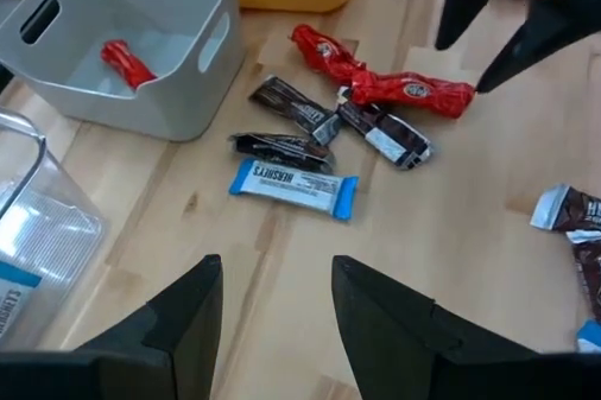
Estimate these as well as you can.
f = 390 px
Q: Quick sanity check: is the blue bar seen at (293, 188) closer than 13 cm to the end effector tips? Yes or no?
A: No.
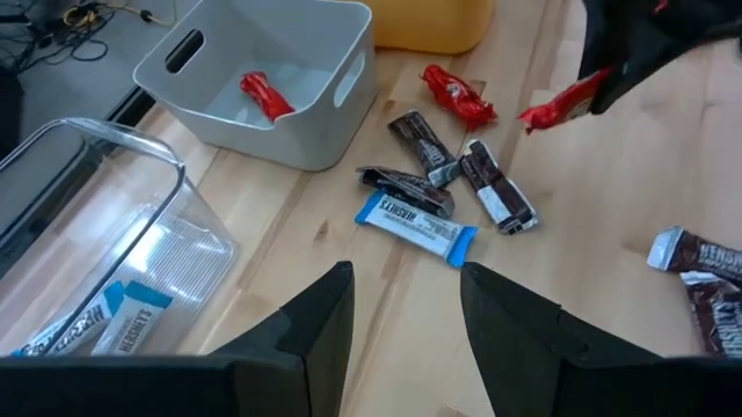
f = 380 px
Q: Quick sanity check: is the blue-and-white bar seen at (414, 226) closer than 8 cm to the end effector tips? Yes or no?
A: No.
